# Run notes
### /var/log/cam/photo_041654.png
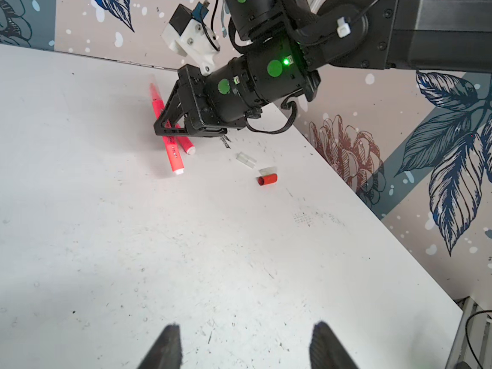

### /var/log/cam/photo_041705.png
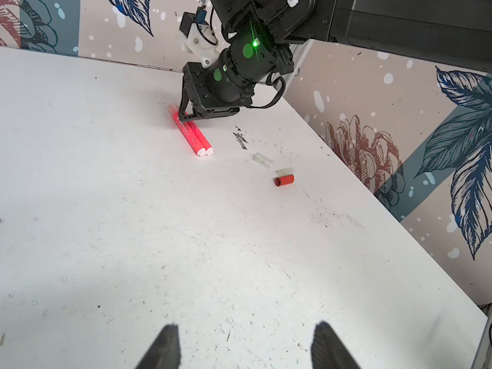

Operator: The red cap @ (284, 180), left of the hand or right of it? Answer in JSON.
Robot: {"answer": "right"}
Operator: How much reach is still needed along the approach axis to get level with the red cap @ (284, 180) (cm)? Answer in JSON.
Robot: {"answer_cm": 40.0}
